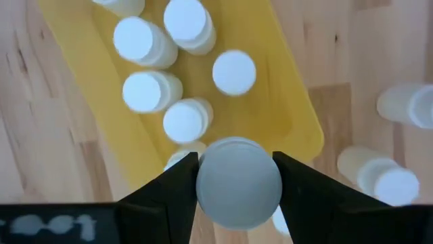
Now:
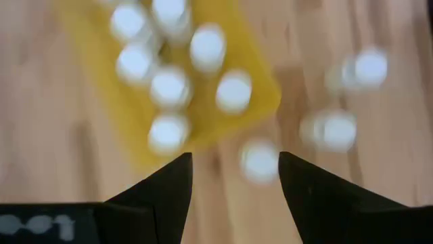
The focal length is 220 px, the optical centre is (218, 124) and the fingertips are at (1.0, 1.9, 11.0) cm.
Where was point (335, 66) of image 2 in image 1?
[397, 91]
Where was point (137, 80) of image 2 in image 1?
[149, 109]
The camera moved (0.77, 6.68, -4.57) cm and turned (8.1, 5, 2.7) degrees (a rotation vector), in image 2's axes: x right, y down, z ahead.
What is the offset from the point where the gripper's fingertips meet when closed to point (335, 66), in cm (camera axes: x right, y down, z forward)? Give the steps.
Same point in image 1: (397, 91)
Lens distortion: small
Without the rotation = (397, 91) rotated by (-8.1, -5, -2.7) degrees = (364, 116)
Disparity in y = 116 - 66 = 50 px
Pixels from centre = 116 - 124 = -8 px
Depth = (focal length × move down - pixels from centre × move ahead) / disparity = (220 × 6.68 - (-8) × (-4.57)) / 50 = (1469.6 - 36.56) / 50 = 1433.04 / 50 = 28.7 cm
Right of the camera ≈ 15.6 cm
Down from the camera ≈ -7.6 cm
From the fingertips = (right, down, depth) - fingertips = (15.6, -7.6, 28.7) - (1.0, 1.9, 11.0) = (14.6, -9.5, 17.7) cm
Between the fingers? no
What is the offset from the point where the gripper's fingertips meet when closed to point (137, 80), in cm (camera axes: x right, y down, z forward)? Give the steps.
Same point in image 1: (149, 109)
Lens distortion: small
Without the rotation = (149, 109) rotated by (-8.1, -5, -2.7) degrees = (127, 144)
Disparity in y = 144 - 80 = 64 px
Pixels from centre = 144 - 124 = 20 px
Depth = (focal length × move down - pixels from centre × move ahead) / disparity = (220 × 6.68 - 20 × (-4.57)) / 64 = (1469.6 - (-91.4)) / 64 = 1561 / 64 = 24.4 cm
Right of the camera = (x - centre x) × depth / focal length = (137 - 218) × 24.4 / 220 = -9.0 cm
Down from the camera = (y - centre y) × depth / focal length = (80 - 124) × 24.4 / 220 = -4.9 cm
From the fingertips = (right, down, depth) - fingertips = (-9.0, -4.9, 24.4) - (1.0, 1.9, 11.0) = (-10.0, -6.8, 13.4) cm
Between the fingers? no
